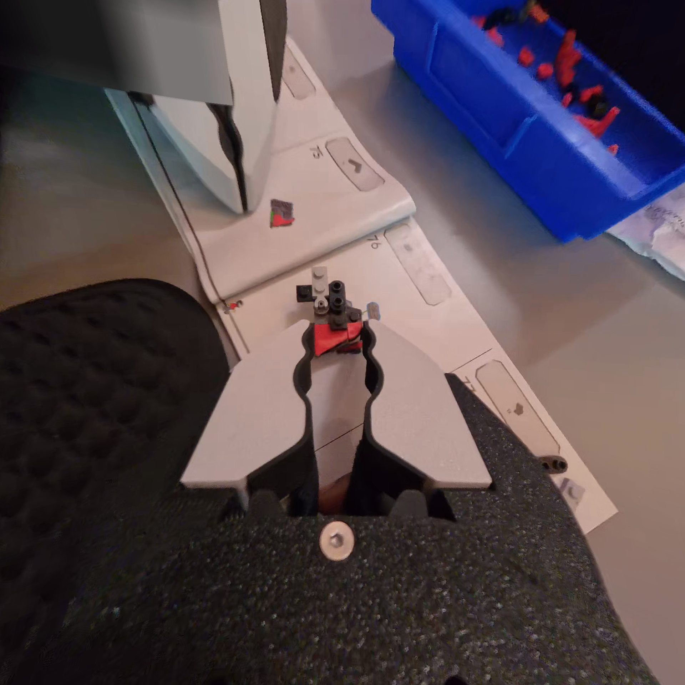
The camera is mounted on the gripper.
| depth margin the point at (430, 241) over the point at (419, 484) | 11 centimeters |
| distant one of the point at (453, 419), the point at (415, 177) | The point at (415, 177) |
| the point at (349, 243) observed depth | 17 centimeters |
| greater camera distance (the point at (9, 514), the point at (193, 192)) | The point at (193, 192) |
